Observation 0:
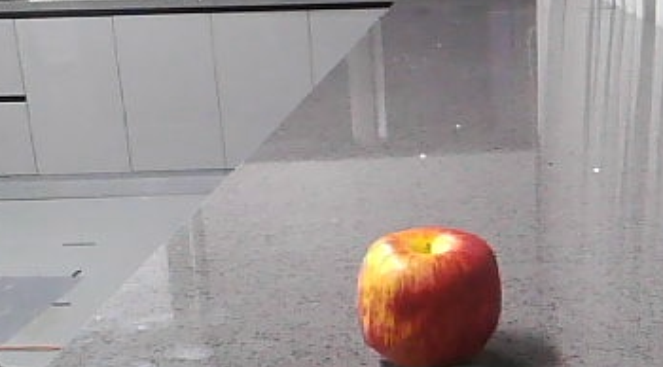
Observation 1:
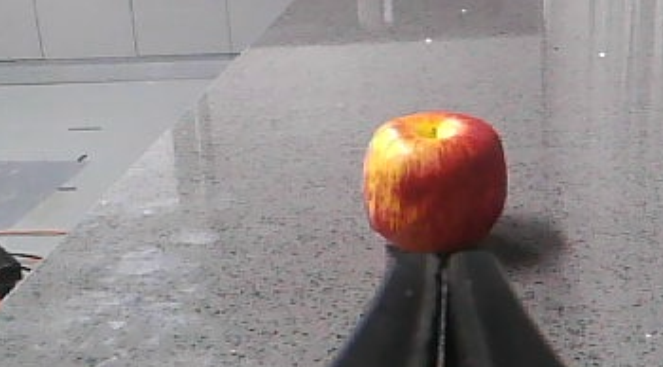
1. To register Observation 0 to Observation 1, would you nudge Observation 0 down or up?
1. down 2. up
2
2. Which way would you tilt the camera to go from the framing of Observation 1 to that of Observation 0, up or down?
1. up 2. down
1
